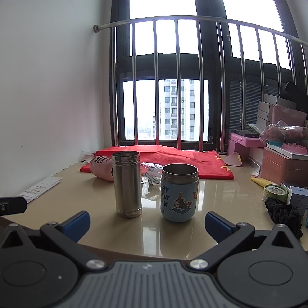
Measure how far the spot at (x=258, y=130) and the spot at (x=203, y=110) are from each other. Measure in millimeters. 340
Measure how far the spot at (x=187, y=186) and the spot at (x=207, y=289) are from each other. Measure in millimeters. 308
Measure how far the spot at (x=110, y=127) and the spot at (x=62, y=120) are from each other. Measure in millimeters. 465
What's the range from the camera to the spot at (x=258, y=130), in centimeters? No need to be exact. 82
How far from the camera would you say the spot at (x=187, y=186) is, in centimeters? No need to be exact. 34
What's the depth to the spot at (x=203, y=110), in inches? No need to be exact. 39
